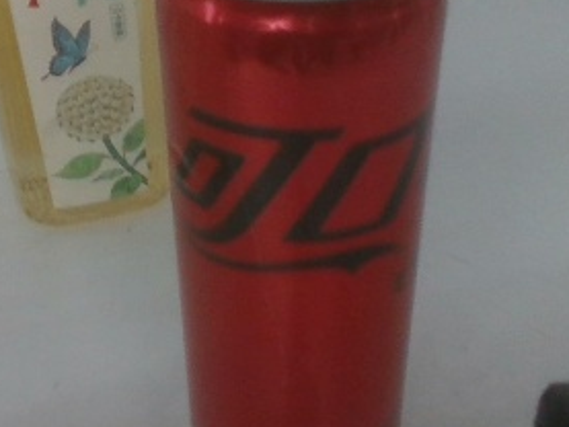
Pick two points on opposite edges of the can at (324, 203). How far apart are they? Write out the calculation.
True span: about 5.2 cm
Edges: (173, 203), (422, 203)
Apparent span = 422 - 173 = 249 px
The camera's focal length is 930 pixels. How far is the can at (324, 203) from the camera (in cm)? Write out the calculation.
Depth = focal length * true span / apparent span = 930 * 5.2 / 249 = 19.4 cm
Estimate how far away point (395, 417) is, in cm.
23.9
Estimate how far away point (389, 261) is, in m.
0.20
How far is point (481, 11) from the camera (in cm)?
50.5
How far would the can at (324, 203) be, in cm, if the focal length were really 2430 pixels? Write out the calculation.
Depth = focal length * true span / apparent span = 2430 * 5.2 / 249 = 50.7 cm
